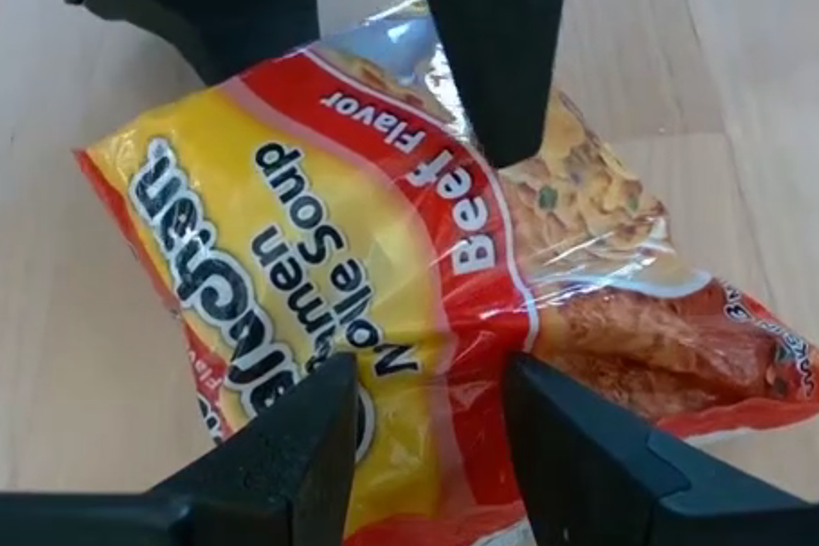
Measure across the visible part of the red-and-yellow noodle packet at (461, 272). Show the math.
Actual size ≈ 9.7 cm
Opposite edges: (201, 401), (640, 184)
Size in pixels = √((640 − 201)² + (401 − 184)²) = 490 px
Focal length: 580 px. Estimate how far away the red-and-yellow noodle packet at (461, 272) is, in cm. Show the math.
Distance from the camera = focal length × actual size ÷ size in pixels = 580 × 9.7 ÷ 490 = 11.5 cm
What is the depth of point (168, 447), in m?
0.15
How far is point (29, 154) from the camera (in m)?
0.19
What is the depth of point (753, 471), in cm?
12.6
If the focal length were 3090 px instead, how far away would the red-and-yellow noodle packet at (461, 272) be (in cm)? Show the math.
Distance from the camera = focal length × actual size ÷ size in pixels = 3090 × 9.7 ÷ 490 = 61.2 cm
